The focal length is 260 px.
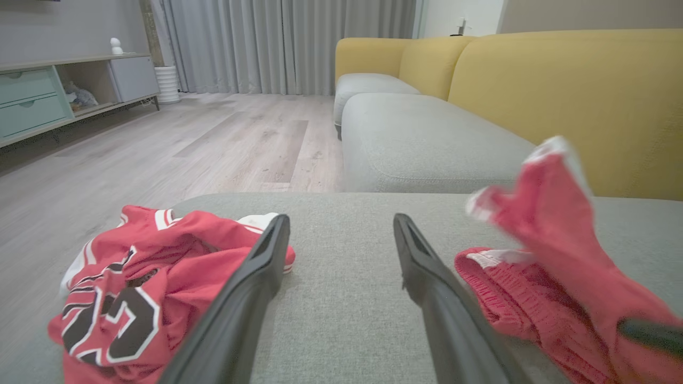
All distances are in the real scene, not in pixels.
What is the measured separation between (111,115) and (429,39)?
9.267ft

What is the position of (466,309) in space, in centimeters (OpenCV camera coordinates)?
(3.1, 2.6, 6.3)

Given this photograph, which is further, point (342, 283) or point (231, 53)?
point (231, 53)

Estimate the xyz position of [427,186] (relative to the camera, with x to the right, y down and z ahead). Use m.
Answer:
(0.193, -0.038, 0.587)

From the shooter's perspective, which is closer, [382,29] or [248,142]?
[248,142]

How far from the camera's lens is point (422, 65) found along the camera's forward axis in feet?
6.300

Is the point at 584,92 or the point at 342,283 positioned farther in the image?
the point at 584,92

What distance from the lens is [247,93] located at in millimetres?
3458

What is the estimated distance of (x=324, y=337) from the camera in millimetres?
211

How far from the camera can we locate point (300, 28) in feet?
10.263

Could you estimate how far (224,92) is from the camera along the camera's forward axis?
3455 millimetres

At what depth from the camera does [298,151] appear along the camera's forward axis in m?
1.654

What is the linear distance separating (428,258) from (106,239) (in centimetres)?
36.6

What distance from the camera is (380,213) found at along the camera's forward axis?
37.9cm

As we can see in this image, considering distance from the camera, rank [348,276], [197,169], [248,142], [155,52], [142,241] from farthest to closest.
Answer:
[155,52] → [248,142] → [197,169] → [348,276] → [142,241]

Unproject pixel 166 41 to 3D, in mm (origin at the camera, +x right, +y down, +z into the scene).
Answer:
(-2141, -1983, 3074)

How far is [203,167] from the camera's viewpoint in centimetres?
139.7

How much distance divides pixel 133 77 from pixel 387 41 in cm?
231.0

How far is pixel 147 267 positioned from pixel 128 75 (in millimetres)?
2665

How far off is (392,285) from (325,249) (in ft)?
0.285

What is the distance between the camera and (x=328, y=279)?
264 millimetres

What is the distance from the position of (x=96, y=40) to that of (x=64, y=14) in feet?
1.016

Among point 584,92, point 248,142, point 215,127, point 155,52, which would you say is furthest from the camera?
point 155,52
